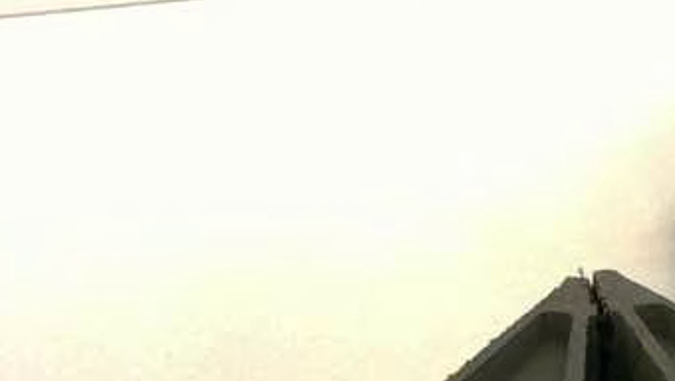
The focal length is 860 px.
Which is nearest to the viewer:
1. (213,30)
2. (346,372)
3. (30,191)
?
(346,372)

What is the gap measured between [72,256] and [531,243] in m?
0.284

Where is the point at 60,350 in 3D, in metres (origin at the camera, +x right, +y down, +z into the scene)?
(-0.149, 0.089, 0.530)

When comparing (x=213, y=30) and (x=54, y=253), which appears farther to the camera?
(x=213, y=30)

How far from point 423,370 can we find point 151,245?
19.3cm

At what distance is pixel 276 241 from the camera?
57.3 cm

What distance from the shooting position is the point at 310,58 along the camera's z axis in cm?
69.4

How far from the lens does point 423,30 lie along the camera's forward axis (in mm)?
713

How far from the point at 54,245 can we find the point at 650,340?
0.523 meters

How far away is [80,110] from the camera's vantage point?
665 millimetres

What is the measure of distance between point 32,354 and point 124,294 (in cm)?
5.6

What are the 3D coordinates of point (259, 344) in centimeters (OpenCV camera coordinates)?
(-4.2, 8.9, 52.3)

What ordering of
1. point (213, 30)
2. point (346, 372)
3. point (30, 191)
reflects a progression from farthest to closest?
point (213, 30) > point (30, 191) > point (346, 372)

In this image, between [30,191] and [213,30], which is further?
[213,30]

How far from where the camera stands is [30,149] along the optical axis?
0.640m

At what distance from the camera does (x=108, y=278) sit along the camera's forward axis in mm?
562

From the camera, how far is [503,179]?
23.47 inches

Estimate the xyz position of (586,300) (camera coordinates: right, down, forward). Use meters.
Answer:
(0.035, 0.016, 0.119)

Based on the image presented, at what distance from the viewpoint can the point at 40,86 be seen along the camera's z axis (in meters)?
0.684

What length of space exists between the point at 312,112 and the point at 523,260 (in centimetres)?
20.0

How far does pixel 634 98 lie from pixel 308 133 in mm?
252

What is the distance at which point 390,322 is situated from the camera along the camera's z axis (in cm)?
52.6
